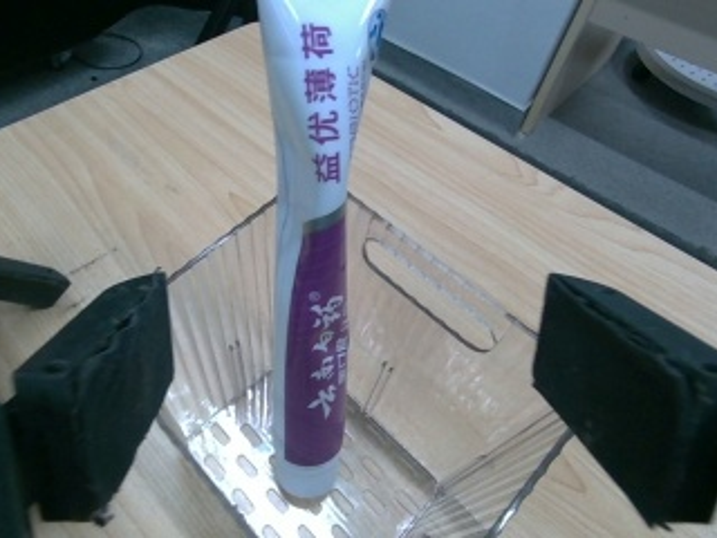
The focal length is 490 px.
range to the tube located at [314, 292]:
0.150 metres
which farther pixel [559, 178] vs the box located at [422, 337]:
pixel [559, 178]
pixel [402, 144] z distance from camera:
0.372 metres
camera proximity pixel [420, 234] vs pixel [576, 382]:
pixel [576, 382]
